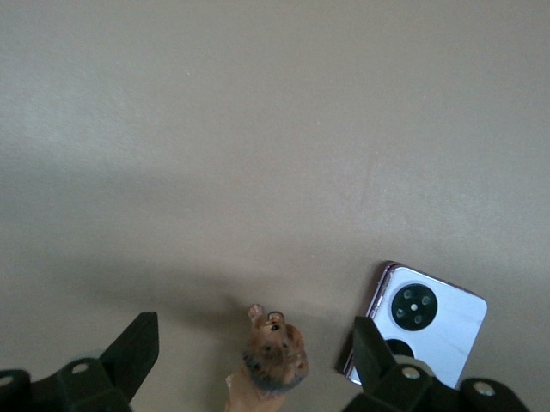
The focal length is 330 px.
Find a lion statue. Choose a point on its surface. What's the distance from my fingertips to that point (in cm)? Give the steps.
Where the fingertips would meet: pixel (256, 335), depth ≈ 16.4 cm
Lion statue: pixel (273, 360), depth ≈ 15.5 cm
Forward = object depth - fingertip depth = 15.5 - 16.4 = -0.9 cm
Right of the fingertips ≈ 0.8 cm
Down from the fingertips ≈ 0.8 cm
Distance = sqrt(forward^2 + right^2 + down^2) = sqrt((-0.9)^2 + 0.8^2 + 0.8^2) = 1.4 cm
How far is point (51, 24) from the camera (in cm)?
20.7
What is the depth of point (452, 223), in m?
0.233
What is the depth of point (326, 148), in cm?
22.3
